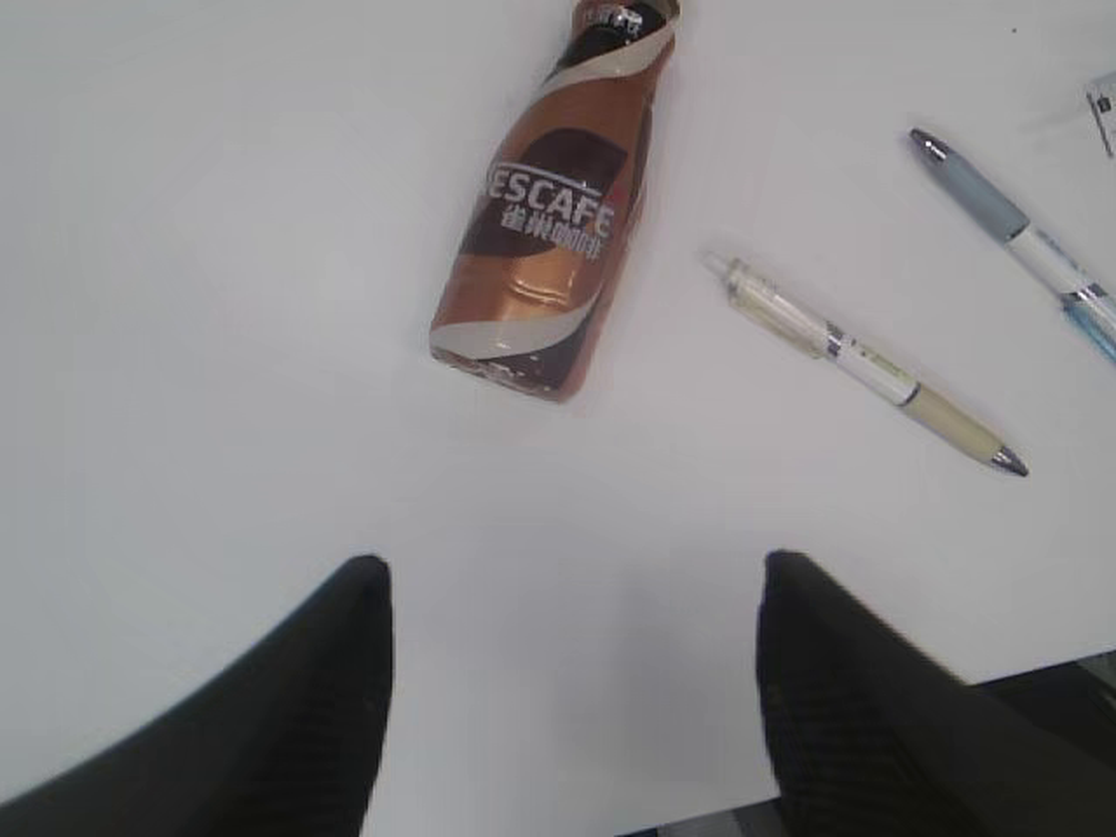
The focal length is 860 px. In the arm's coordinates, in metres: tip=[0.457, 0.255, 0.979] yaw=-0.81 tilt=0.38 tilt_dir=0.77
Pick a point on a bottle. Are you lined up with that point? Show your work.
Bottle: pixel (544, 248)
Spot straight below the gripper: (567, 472)
Error right in the image ≈ -0.009 m
Error up in the image ≈ 0.079 m
Image right, in the arm's axes = (cos(yaw), sin(yaw)) = (cos(-0.81), sin(-0.81)) = (0.689, -0.724)
Image up, in the arm's axes = (-sin(yaw), cos(yaw)) = (0.724, 0.689)
Move = error right × image right + error up × image up = -0.009 × (0.689, -0.724) + 0.079 × (0.724, 0.689) = (0.051, 0.061) m
Goal = tip + move = (0.457, 0.255) + (0.051, 0.061) = (0.508, 0.316) m
Distance to move = √(0.051² + 0.061²) = 0.080 m
Lined up (within 0.02 m)? 0.080 ≥ 0.02, so no
